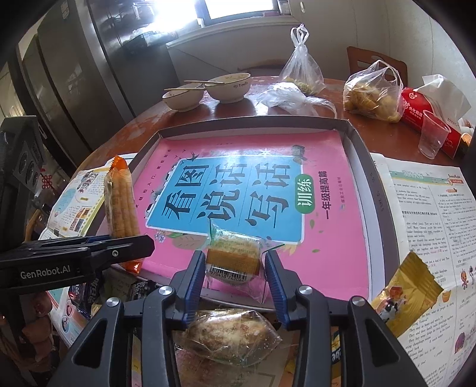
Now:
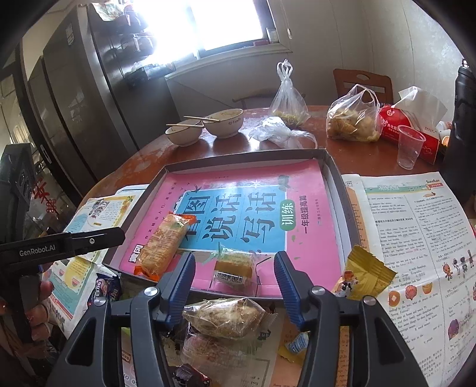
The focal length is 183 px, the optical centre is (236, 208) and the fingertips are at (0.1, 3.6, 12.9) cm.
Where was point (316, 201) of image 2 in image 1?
[339, 180]
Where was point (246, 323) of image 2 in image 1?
[253, 348]
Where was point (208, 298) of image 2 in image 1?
[202, 308]
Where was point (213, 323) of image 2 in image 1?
[206, 346]
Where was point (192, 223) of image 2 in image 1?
[185, 197]
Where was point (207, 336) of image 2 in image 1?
[200, 356]
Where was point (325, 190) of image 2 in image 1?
[348, 167]
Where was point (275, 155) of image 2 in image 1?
[288, 121]
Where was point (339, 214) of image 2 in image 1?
[364, 198]
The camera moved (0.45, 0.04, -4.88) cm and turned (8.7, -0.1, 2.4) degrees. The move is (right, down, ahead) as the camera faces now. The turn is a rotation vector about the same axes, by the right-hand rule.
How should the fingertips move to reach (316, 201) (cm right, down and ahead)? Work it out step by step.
In image 1: (339, 180)
Lens distortion: too large to triangulate
Depth ≈ 22.3 cm
Right of the camera ≈ 10.5 cm
Down from the camera ≈ -0.8 cm
Offset = (right, down, depth) − fingertips = (10.5, -0.8, 22.3) − (0.1, 3.6, 12.9) = (10.4, -4.4, 9.4) cm
Would the fingertips close on that exact spot? no
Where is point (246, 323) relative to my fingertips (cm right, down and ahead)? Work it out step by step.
In image 1: (253, 348)
Lens distortion: too large to triangulate
Depth ≈ 11.0 cm
Right of the camera ≈ 0.7 cm
Down from the camera ≈ 8.1 cm
Offset = (right, down, depth) − fingertips = (0.7, 8.1, 11.0) − (0.1, 3.6, 12.9) = (0.6, 4.5, -1.9) cm
Would the fingertips close on that exact spot? no
